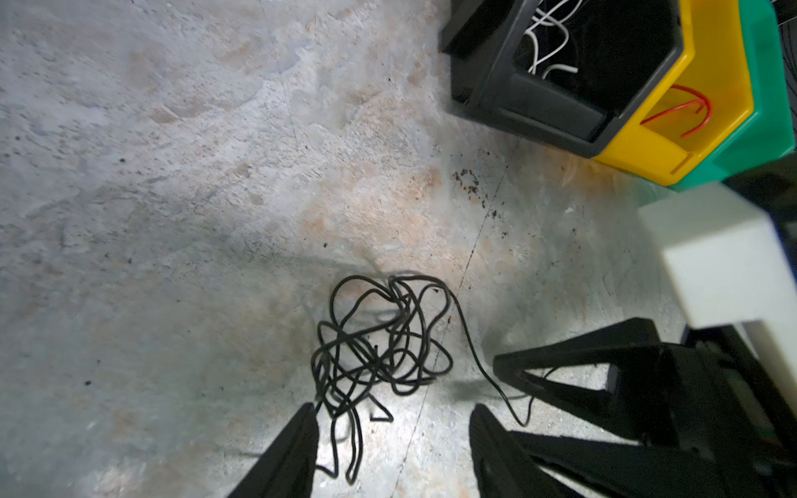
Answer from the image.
Prompt: Is a small rightward camera yaw a good way to centre the black bin at 571,111?
Response: Yes.

Prompt: Is the yellow bin at 649,149 neither right of the centre nor in the exact middle of the photo?
Response: No.

